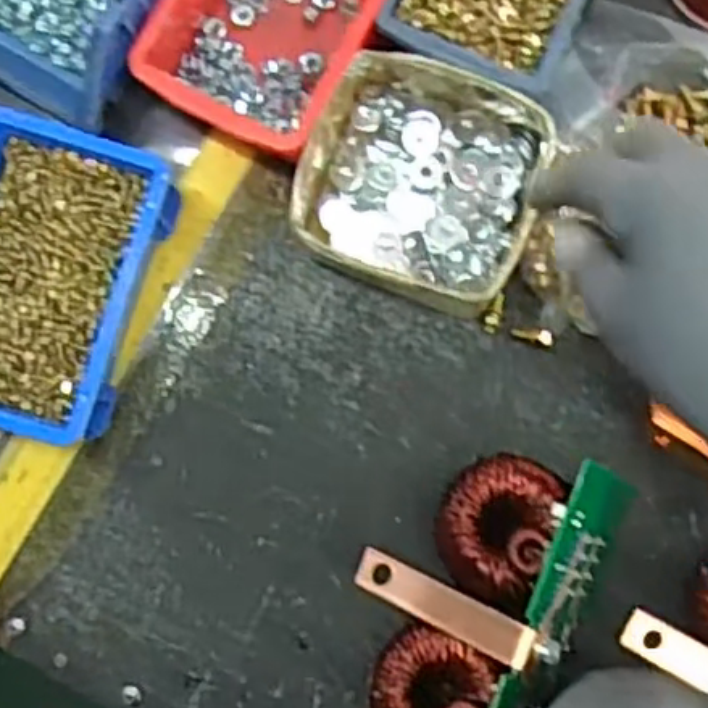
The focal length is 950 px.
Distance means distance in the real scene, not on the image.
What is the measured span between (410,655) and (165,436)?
0.168 m

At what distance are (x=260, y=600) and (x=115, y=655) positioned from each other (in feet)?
0.254

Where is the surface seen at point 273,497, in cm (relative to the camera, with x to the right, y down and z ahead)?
(-4.2, 7.5, 50.1)

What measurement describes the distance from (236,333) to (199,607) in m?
0.143

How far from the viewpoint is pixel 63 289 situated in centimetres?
47.1

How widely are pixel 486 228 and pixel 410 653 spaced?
0.217 meters

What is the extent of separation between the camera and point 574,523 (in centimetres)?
41.8

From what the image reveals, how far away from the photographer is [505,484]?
1.511 ft

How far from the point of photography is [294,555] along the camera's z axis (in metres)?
0.498

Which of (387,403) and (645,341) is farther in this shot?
(387,403)

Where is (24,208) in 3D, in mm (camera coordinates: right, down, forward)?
(-164, -73, 476)

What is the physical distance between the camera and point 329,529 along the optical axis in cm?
49.7

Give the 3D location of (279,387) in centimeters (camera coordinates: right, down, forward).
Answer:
(-3.9, 1.8, 50.5)

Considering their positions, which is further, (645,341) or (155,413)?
(155,413)

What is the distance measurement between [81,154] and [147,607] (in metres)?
0.232

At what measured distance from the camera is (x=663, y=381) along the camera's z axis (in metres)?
0.326

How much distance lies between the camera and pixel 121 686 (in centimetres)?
48.7

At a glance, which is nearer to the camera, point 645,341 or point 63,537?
point 645,341

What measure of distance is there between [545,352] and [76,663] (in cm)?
28.8

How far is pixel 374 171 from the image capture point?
504 millimetres

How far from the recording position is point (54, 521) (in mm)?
498
